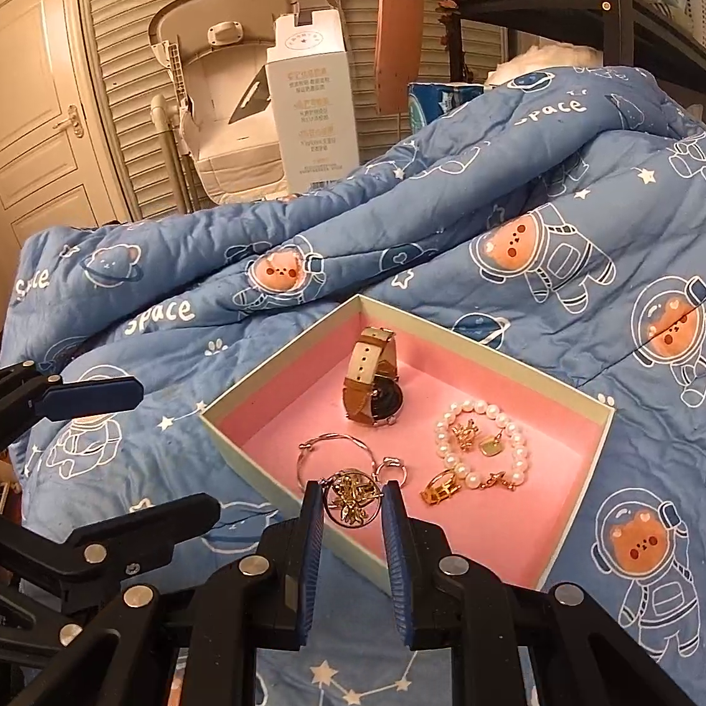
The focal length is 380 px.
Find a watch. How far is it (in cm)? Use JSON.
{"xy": [376, 352], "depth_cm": 22.4}
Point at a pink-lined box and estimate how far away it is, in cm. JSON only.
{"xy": [287, 403], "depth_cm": 27.3}
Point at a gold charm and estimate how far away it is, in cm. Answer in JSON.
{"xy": [467, 433], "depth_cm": 23.9}
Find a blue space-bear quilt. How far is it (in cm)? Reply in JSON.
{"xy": [663, 262], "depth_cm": 19.7}
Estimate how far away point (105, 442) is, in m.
0.248
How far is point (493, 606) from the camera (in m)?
0.064
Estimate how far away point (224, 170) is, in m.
0.968
